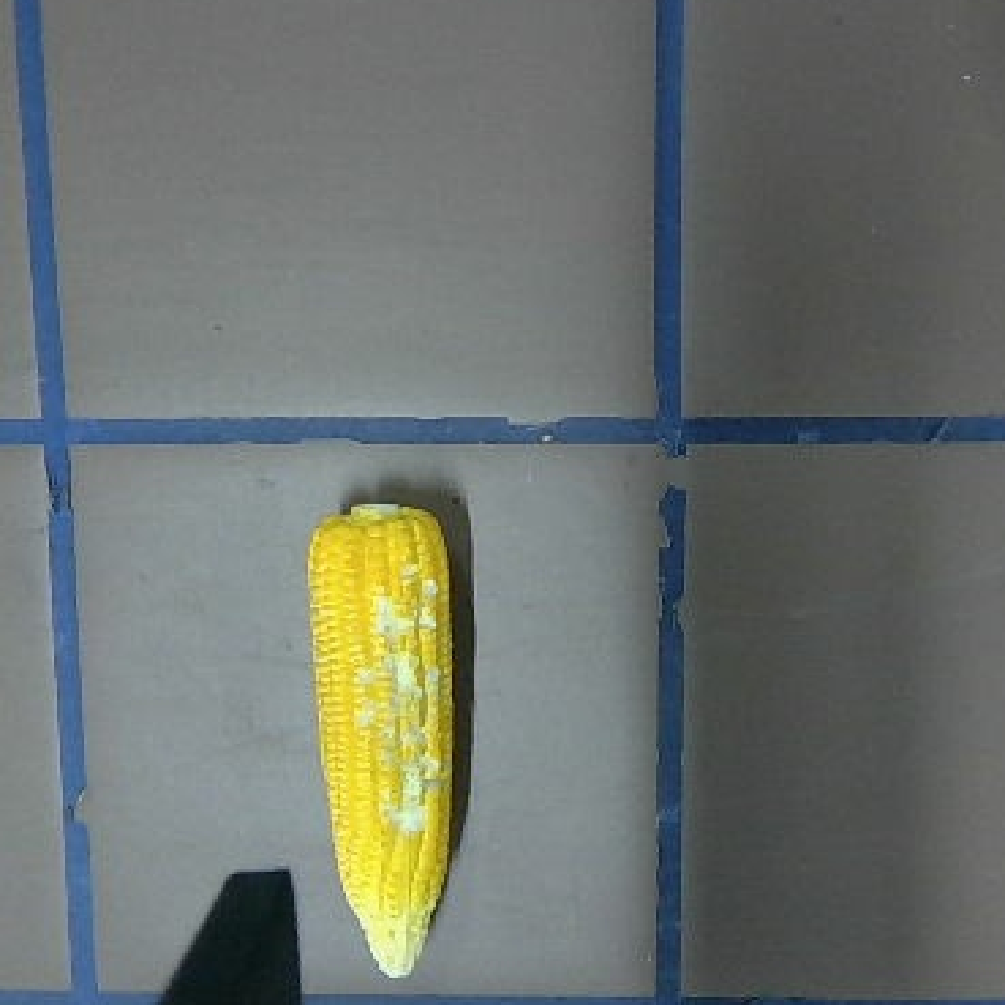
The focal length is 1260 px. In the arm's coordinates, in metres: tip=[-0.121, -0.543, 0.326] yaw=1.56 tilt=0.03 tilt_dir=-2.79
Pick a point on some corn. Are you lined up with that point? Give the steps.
Corn: pixel (377, 567)
Going straight down, the gripper lands at: (622, 520)
Offset right in the image ≈ -0.089 m
Offset up in the image ≈ -0.009 m
Image right, in the arm's axes = (cos(yaw), sin(yaw)) = (cos(1.56), sin(1.56)) = (0.011, 1.000)
Image up, in the arm's axes = (-sin(yaw), cos(yaw)) = (-1.000, 0.011)
Move = offset right × image right + offset up × image up = -0.089 × (0.011, 1.000) + (-0.009) × (-1.000, 0.011) = (0.008, -0.089) m
New position = tip + move = (-0.121, -0.543) + (0.008, -0.089) = (-0.113, -0.632) m
Distance to move = √(0.008² + (-0.089)²) = 0.089 m
Lined up (within 0.02 m)? 0.089 ≥ 0.02, so no
